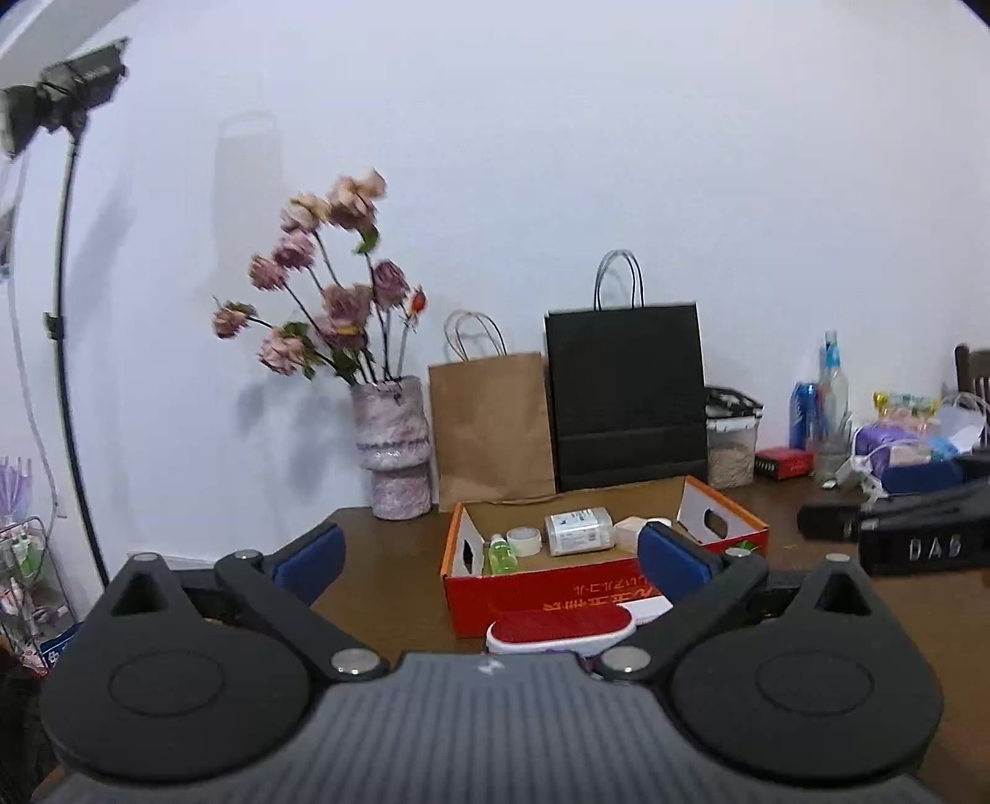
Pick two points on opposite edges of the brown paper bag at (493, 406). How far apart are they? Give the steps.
True size ≈ 20.5 cm
Opposite edges: (432, 412), (546, 402)
Apparent size = √((546 - 432)² + (412 - 402)²) = 114 px
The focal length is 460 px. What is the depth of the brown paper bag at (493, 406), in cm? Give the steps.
Distance from the camera = focal length · true size / apparent size = 460 · 20.5 / 114 = 82.7 cm
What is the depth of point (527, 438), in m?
0.778
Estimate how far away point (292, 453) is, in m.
0.902
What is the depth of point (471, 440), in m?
0.802
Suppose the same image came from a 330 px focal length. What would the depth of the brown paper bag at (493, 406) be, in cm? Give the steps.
Distance from the camera = focal length · true size / apparent size = 330 · 20.5 / 114 = 59.3 cm
